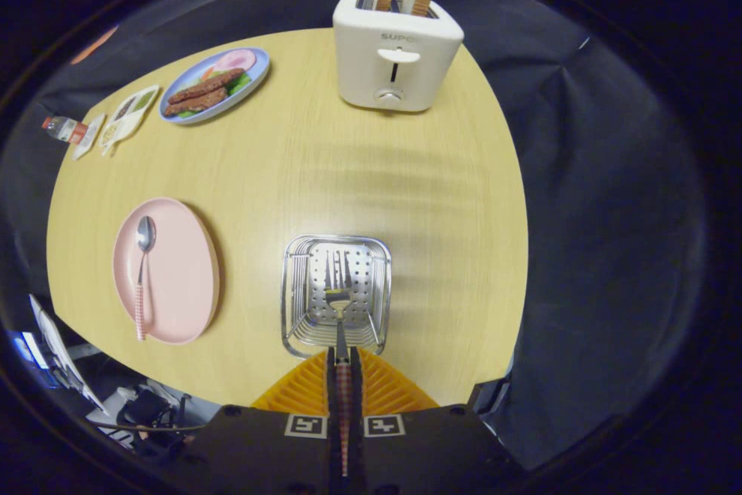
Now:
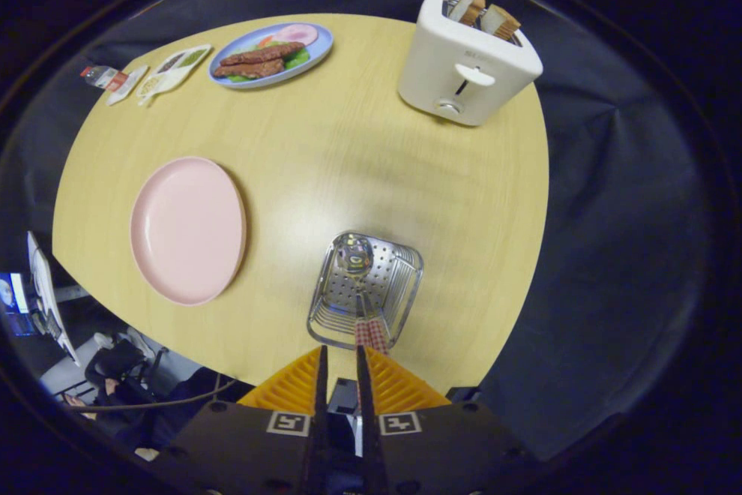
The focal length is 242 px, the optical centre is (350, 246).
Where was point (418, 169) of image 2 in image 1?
[376, 166]
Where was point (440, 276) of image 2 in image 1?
[427, 270]
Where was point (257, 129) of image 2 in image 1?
[212, 159]
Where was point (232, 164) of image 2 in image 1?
[195, 199]
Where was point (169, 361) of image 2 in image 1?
[194, 407]
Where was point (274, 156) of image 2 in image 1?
[232, 182]
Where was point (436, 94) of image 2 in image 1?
[373, 86]
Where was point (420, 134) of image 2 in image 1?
[371, 132]
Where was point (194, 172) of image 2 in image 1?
[160, 213]
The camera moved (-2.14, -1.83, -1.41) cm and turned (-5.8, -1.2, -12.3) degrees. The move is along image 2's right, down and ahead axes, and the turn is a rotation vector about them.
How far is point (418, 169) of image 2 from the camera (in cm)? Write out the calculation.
Match in image 1: (376, 166)
Lens distortion: too large to triangulate
Estimated depth ≈ 27.3 cm
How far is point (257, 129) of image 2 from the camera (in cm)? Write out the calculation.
Match in image 1: (212, 159)
Lens distortion: too large to triangulate
Estimated depth ≈ 27.4 cm
